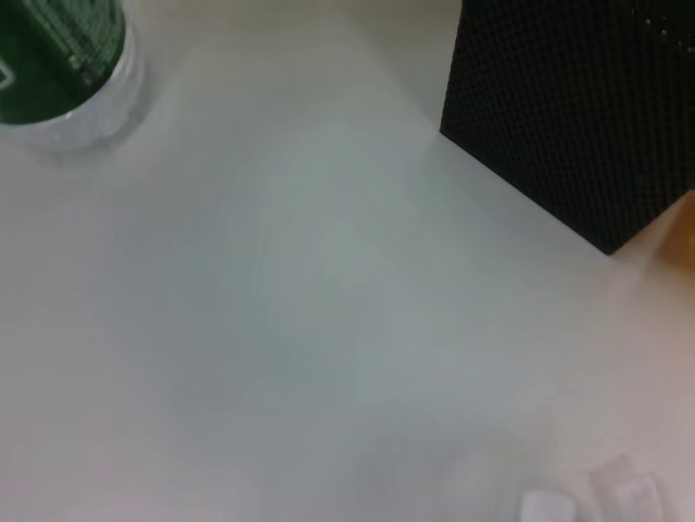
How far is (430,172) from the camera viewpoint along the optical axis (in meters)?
0.225

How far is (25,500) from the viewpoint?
202 millimetres

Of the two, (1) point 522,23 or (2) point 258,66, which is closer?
(1) point 522,23

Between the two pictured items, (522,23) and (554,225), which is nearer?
(522,23)

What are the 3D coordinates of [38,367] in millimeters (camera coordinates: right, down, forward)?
(-101, 33, 213)

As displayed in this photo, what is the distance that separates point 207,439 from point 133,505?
0.029 m

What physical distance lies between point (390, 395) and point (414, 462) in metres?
0.021

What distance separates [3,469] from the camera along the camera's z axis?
20.5 cm

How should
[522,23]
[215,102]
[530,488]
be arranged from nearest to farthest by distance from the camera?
[522,23] < [530,488] < [215,102]

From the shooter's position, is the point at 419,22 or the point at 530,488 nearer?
the point at 530,488

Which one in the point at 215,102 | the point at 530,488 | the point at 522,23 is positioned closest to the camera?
the point at 522,23

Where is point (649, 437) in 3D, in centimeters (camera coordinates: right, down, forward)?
(8.9, 5.3, 20.0)

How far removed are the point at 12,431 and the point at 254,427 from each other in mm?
76

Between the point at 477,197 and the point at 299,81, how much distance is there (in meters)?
0.076

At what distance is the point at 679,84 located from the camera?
0.138 metres

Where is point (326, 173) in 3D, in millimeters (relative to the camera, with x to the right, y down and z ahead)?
(-10, -31, 227)

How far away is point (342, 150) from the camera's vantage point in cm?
22.9

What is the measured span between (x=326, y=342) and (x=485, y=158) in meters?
0.081

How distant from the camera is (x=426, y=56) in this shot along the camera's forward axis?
0.237 metres

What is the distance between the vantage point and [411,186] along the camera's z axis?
22.4 cm

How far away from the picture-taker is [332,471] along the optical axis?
0.201 meters

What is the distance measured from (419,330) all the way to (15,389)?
0.130 m

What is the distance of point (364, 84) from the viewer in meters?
0.235
